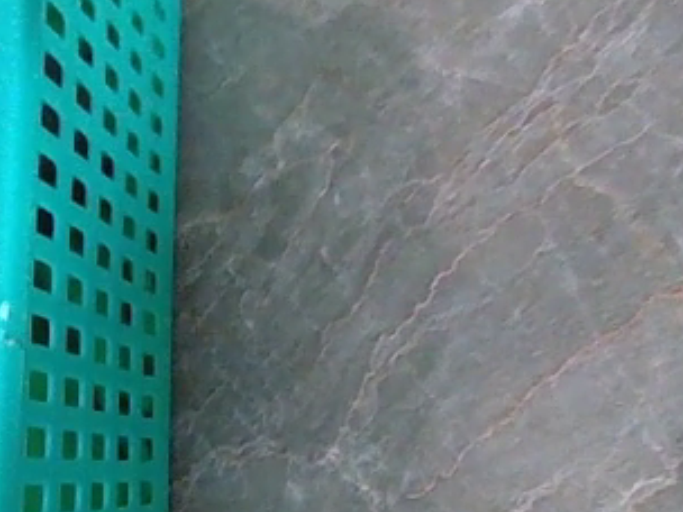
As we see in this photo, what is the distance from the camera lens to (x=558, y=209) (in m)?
0.206

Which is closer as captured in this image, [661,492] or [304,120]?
[661,492]

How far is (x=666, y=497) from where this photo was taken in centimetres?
18.2

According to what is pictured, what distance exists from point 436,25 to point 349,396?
9.6 cm

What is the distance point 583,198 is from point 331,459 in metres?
0.087

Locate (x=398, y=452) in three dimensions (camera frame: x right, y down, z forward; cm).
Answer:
(1.4, 4.7, 20.8)

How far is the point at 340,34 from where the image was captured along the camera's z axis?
24.0 centimetres

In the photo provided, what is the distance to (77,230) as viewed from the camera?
0.180 meters

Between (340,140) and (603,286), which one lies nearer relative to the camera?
(603,286)

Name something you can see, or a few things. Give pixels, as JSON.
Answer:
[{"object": "mesh wall", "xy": [59, 268]}]

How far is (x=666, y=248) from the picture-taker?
194mm

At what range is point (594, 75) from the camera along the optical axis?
210 millimetres

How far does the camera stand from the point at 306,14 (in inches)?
9.69

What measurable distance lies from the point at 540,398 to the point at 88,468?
0.329 ft

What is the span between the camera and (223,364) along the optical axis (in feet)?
0.765

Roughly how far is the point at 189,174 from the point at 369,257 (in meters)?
0.062

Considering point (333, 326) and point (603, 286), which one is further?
point (333, 326)

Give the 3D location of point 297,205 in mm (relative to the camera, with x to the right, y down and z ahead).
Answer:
(-12, -13, 235)
